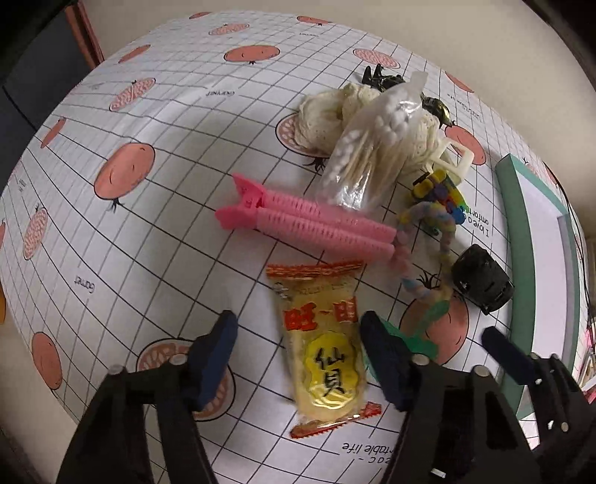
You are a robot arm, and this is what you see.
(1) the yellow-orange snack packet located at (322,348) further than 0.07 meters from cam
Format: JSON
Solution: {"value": true}
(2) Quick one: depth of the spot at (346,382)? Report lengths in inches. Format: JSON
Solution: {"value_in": 4.2}
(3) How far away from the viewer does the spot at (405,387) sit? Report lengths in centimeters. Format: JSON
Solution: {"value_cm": 6.8}
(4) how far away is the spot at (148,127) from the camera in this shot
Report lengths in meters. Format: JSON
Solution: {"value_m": 0.162}
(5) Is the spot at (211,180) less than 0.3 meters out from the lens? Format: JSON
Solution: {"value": true}
